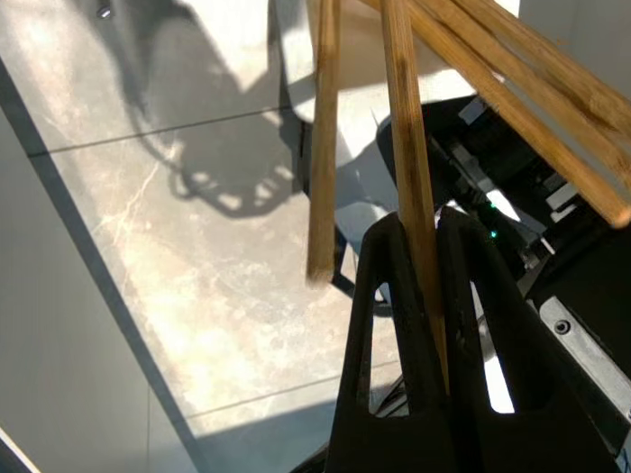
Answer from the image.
Query: please estimate depth for the spot at pixel (13, 357)
(Unit: centimeters) Number only.
Result: 55.9
Query: please estimate depth for the spot at pixel (62, 358)
(Unit: centimeters) Number only.
Result: 66.8
Query: please estimate depth for the spot at pixel (200, 120)
(Unit: centimeters) Number only.
Result: 79.2
Query: please estimate depth for the spot at pixel (222, 162)
(Unit: centimeters) Number only.
Result: 83.0
Query: please estimate depth for the spot at pixel (279, 223)
(Unit: centimeters) Number only.
Result: 89.6
Query: please estimate depth for the spot at pixel (25, 432)
(Unit: centimeters) Number only.
Result: 53.3
